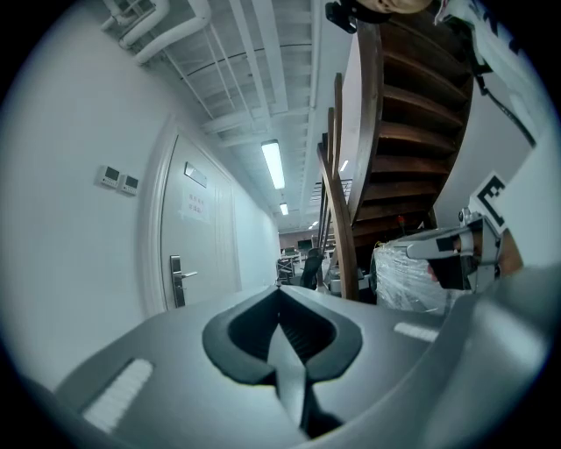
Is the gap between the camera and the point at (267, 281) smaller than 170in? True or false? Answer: True
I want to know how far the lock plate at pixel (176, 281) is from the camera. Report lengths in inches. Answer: ~24.0in
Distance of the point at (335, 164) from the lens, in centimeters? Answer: ~118.5cm
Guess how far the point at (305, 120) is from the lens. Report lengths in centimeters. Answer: ~129.0cm
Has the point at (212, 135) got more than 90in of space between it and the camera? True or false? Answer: False
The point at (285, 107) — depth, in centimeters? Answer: ~91.4cm
